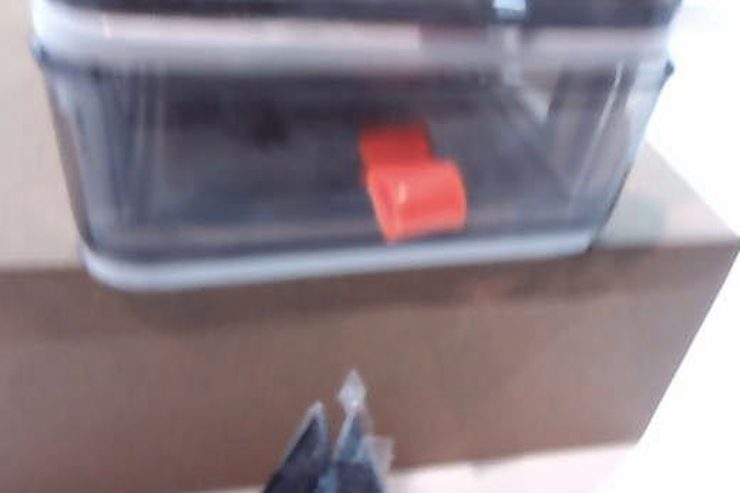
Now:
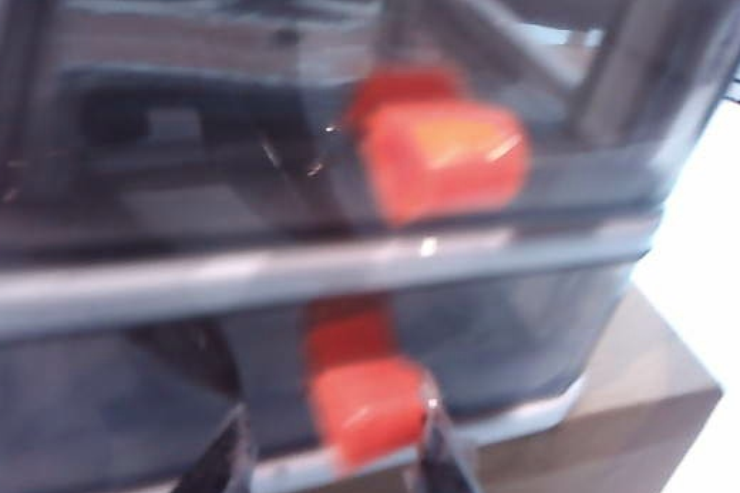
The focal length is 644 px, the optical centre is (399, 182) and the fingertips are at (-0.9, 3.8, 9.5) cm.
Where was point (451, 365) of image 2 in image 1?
[487, 175]
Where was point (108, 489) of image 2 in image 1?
[202, 254]
